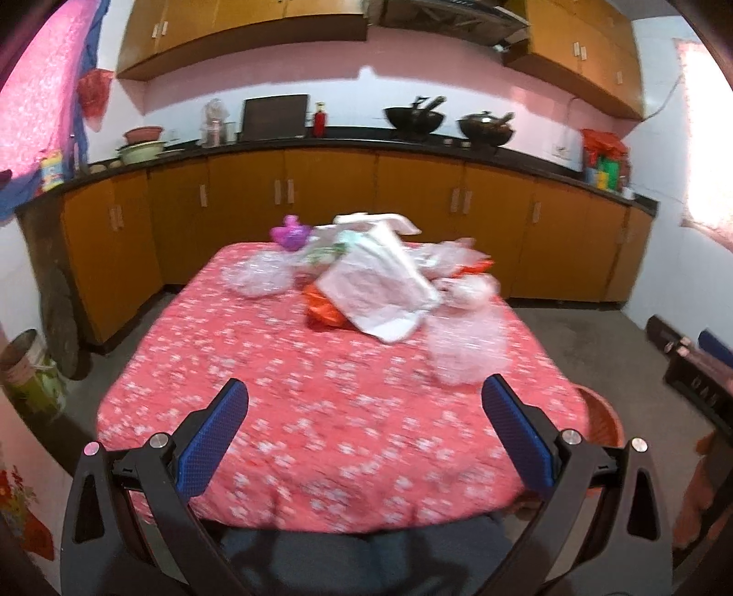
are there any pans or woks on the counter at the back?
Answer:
yes, there are two dark ones sitting on the counter.
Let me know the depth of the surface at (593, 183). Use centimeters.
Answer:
Close to 138.8 centimeters.
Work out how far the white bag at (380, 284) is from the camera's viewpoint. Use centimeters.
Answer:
Depth: 34.5 centimeters.
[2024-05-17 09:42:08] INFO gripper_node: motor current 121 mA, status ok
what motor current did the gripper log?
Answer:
it logged a motor current of 121 mA.
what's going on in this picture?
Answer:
it's a kitchen with wooden cabinets and a dark countertop, with a table in the middle covered in a red flowered cloth and a pile of plastic bags on it, seen from between two gripper fingers.
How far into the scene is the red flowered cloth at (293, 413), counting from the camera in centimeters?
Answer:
I'd say 23.4 centimeters.
